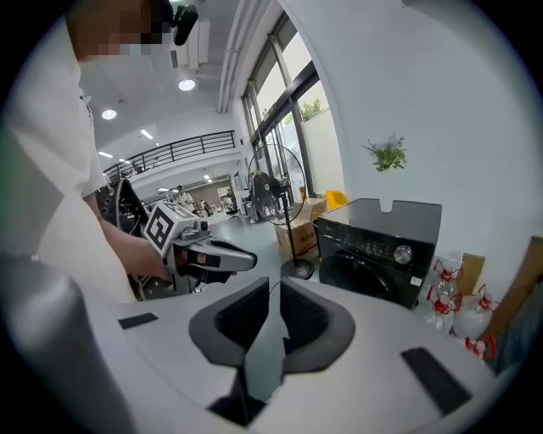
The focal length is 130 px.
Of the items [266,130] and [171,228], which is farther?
[266,130]

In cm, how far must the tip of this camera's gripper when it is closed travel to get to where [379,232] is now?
49.1

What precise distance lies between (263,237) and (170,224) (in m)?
2.45

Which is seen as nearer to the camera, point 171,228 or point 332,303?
point 332,303

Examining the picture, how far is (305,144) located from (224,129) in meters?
3.96

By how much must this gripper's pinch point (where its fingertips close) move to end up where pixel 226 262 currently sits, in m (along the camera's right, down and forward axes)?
(-0.064, 0.013, 0.071)

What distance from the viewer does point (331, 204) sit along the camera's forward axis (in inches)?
60.17

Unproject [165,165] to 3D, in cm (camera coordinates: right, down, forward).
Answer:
(-393.3, -186.8, 363.8)

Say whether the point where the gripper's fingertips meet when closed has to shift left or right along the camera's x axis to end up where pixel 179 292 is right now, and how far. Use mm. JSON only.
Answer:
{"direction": "left", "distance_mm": 155}

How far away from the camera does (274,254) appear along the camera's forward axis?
1.93 metres

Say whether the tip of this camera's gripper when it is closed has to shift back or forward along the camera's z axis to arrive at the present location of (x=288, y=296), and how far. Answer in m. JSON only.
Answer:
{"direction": "back", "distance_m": 0.021}

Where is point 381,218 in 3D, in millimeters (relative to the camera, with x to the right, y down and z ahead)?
(493, 4, 493)

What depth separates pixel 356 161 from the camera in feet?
3.41

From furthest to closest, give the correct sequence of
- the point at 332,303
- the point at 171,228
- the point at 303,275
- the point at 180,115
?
1. the point at 180,115
2. the point at 303,275
3. the point at 171,228
4. the point at 332,303

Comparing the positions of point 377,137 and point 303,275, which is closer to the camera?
point 377,137

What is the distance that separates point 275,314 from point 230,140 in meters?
5.45

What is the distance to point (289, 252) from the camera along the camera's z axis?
1.73 meters

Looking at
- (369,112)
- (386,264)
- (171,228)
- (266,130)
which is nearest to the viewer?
(171,228)

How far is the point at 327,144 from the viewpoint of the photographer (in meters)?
1.60

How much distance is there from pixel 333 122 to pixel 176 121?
5486 millimetres

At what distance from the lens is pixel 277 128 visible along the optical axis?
2566mm

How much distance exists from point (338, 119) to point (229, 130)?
186.20 inches

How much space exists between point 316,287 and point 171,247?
0.19m

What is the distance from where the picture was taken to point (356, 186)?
1.13 meters

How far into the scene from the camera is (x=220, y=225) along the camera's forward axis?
13.455 feet

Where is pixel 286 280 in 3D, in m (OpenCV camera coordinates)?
(0.009, 0.049, 0.092)

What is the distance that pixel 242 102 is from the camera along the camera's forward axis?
11.618 feet
